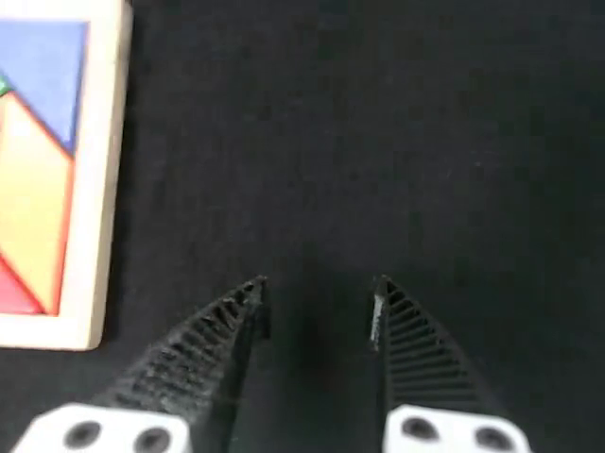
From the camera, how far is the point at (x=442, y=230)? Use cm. Roughly 15.0 centimeters.
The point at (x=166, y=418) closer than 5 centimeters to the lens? No.
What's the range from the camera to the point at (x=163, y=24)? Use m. Roughly 0.157 meters.
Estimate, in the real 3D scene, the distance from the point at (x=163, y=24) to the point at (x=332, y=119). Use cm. Roughly 7.1 centimeters.
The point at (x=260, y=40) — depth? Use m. Roughly 0.156 meters.
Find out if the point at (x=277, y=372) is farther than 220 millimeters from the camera No.
